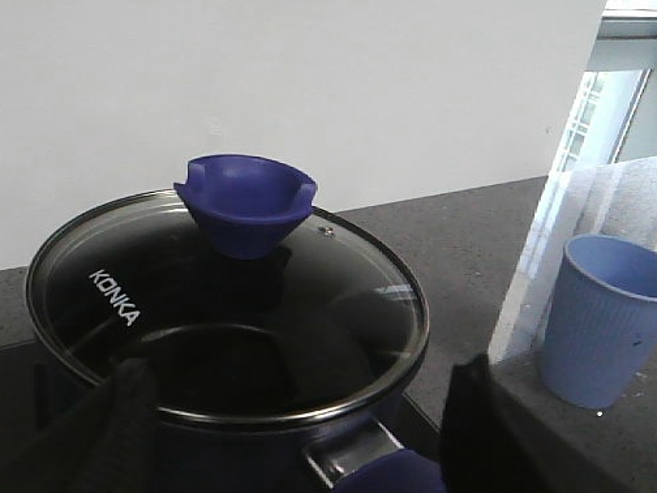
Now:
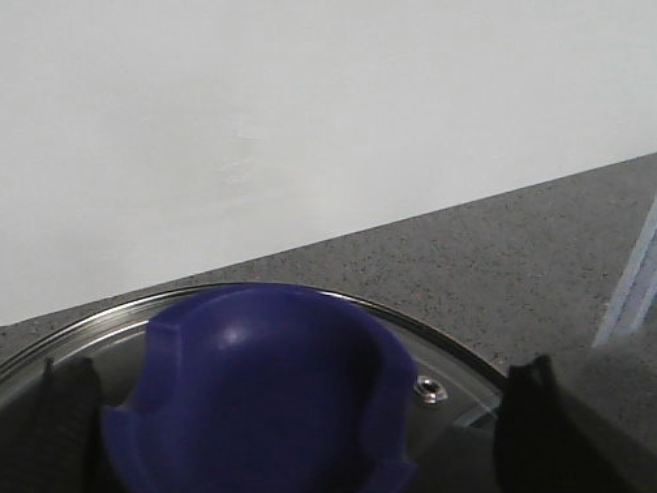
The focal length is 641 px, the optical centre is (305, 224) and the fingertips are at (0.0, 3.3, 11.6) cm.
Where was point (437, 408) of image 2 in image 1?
[329, 238]
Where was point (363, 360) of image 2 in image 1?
[291, 183]
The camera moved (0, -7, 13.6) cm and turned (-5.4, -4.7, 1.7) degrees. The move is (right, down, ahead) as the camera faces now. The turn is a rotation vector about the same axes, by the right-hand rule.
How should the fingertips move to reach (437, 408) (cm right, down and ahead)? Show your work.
In image 1: (329, 238)
Lens distortion: small
With the camera's turn undone = (329, 238) rotated by (5.4, 4.7, -1.7) degrees = (382, 176)
Shift in y = 176 − 408 = -232 px
Pixels from centre = 176 − 224 = -48 px
Depth = (focal length × move down − pixels from centre × move ahead) ÷ shift = (641 × (-7) − (-48) × 13.6) ÷ (-232) = (-4487 − (-652.8)) ÷ (-232) = -3834.2 ÷ (-232) = 16.5 cm
Right of the camera = (x − centre x) × depth ÷ focal length = (437 − 305) × 16.5 ÷ 641 = 3.4 cm
Down from the camera = (y − centre y) × depth ÷ focal length = (408 − 224) × 16.5 ÷ 641 = 4.7 cm
Offset = (right, down, depth) − fingertips = (3.4, 4.7, 16.5) − (0.0, 3.3, 11.6) = (3.4, 1.4, 4.9) cm
Between the fingers? no
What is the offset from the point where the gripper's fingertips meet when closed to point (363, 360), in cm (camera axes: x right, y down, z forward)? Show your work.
In image 1: (291, 183)
Lens distortion: small
With the camera's turn undone = (291, 183) rotated by (5.4, 4.7, -1.7) degrees = (342, 121)
Shift in y = 121 − 360 = -239 px
Pixels from centre = 121 − 224 = -103 px
Depth = (focal length × move down − pixels from centre × move ahead) ÷ shift = (641 × (-7) − (-103) × 13.6) ÷ (-239) = (-4487 − (-1400.8)) ÷ (-239) = -3086.2 ÷ (-239) = 12.9 cm
Right of the camera = (x − centre x) × depth ÷ focal length = (363 − 305) × 12.9 ÷ 641 = 1.2 cm
Down from the camera = (y − centre y) × depth ÷ focal length = (360 − 224) × 12.9 ÷ 641 = 2.7 cm
Offset = (right, down, depth) − fingertips = (1.2, 2.7, 12.9) − (0.0, 3.3, 11.6) = (1.2, -0.6, 1.3) cm
Between the fingers? maybe
